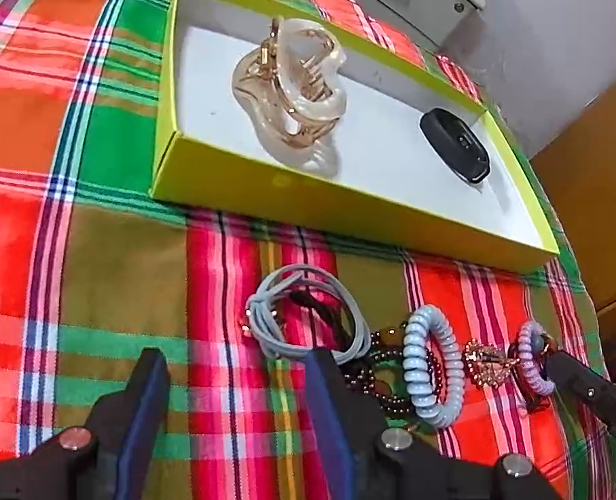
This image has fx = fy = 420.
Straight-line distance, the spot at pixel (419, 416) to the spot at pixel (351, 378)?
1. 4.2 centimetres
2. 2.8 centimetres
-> 1
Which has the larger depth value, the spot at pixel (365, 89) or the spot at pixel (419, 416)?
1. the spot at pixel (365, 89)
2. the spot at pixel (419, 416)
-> 1
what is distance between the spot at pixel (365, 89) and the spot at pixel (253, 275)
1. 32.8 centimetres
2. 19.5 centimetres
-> 2
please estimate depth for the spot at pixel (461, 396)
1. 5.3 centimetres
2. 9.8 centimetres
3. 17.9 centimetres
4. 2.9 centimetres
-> 3
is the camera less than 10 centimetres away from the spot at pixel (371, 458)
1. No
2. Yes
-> 2
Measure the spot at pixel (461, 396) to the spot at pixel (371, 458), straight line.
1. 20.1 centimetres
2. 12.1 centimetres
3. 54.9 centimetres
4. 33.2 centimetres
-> 2
